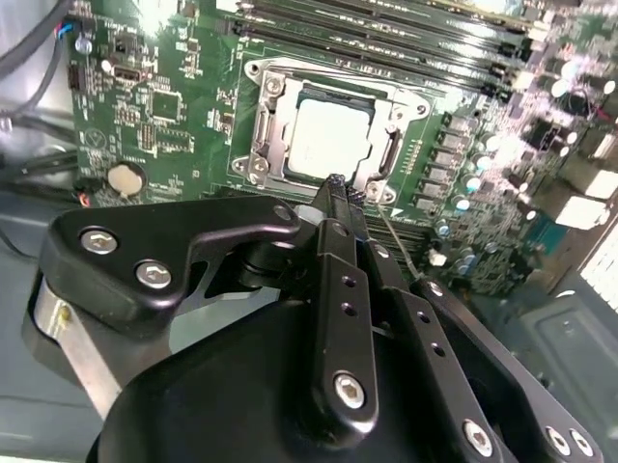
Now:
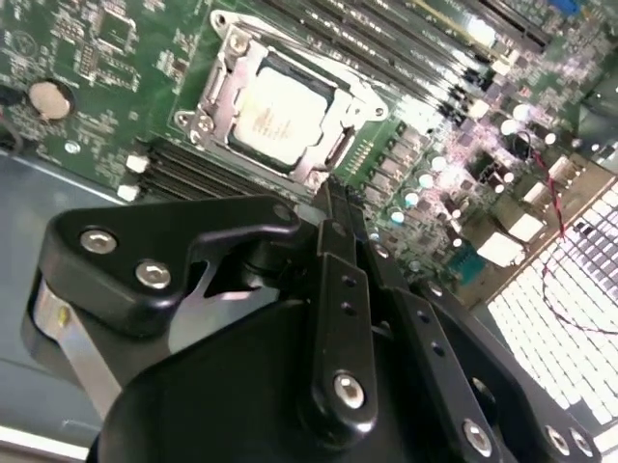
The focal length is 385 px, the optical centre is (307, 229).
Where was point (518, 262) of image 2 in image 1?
[603, 222]
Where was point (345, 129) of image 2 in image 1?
[391, 135]
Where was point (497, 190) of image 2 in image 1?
[562, 153]
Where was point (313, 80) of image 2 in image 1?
[351, 98]
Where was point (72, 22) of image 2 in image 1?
[130, 109]
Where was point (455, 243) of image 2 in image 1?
[528, 216]
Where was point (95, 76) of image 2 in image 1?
[157, 149]
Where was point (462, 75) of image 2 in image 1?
[497, 52]
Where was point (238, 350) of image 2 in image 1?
on the gripper
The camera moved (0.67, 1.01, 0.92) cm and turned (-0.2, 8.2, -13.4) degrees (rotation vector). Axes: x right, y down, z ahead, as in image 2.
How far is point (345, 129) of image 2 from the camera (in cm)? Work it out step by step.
Match in image 1: (391, 135)
Lens distortion: small
Corrected for the turn = (391, 135) rotated by (0.2, -8.2, 13.4) degrees = (354, 151)
Shift in y = 151 - 129 = 22 px
Pixels from centre = 151 - 229 = -78 px
Depth = (focal length * move down - pixels from centre * move ahead) / shift = (385 * 1.01 - (-78) * 0.92) / 22 = (388.85 - (-71.76)) / 22 = 460.61 / 22 = 20.9 cm
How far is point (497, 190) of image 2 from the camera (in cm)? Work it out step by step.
Match in image 1: (562, 153)
Lens distortion: small
Corrected for the turn = (562, 153) rotated by (0.2, -8.2, 13.4) degrees = (499, 208)
Shift in y = 208 - 190 = 18 px
Pixels from centre = 208 - 229 = -21 px
Depth = (focal length * move down - pixels from centre * move ahead) / shift = (385 * 1.01 - (-21) * 0.92) / 18 = (388.85 - (-19.32)) / 18 = 408.17 / 18 = 22.7 cm
